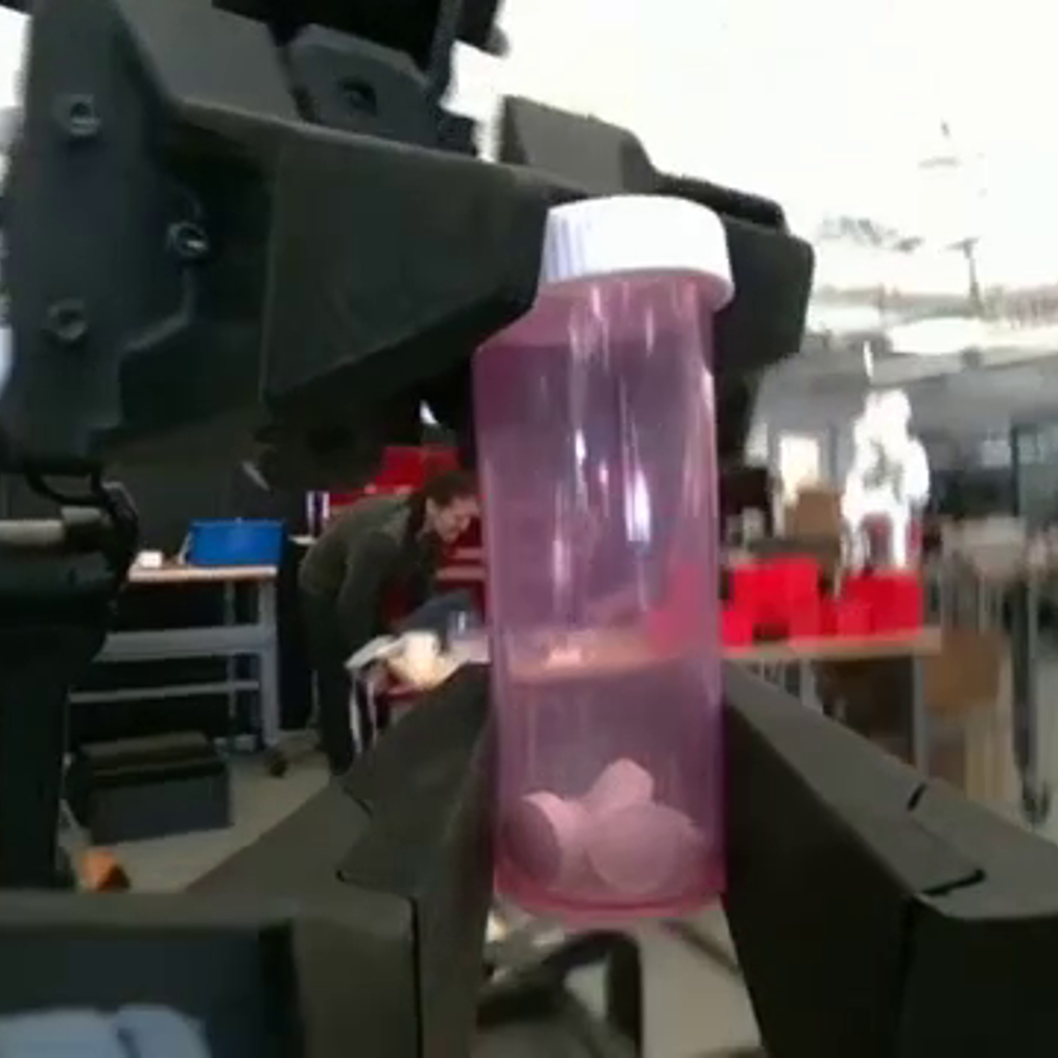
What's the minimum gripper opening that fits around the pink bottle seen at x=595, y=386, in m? Roughly 0.022 m.
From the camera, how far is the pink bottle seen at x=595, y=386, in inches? Roughly 3.5 in.
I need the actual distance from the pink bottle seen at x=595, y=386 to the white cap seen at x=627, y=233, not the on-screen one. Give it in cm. Roughly 1.4 cm.
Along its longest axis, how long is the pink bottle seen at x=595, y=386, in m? Roughly 0.065 m.
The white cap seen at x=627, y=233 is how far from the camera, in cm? Roughly 8.6 cm.
